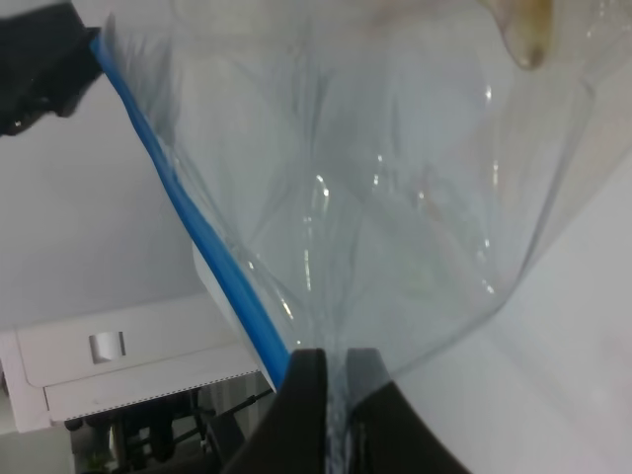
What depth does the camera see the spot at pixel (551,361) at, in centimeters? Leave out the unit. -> 22.0
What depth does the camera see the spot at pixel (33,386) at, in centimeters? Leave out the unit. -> 109.6
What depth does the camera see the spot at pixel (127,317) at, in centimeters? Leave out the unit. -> 104.5
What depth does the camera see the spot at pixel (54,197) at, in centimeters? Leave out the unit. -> 76.9
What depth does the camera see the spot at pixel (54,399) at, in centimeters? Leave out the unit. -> 112.9
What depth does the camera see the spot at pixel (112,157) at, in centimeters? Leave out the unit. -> 75.2
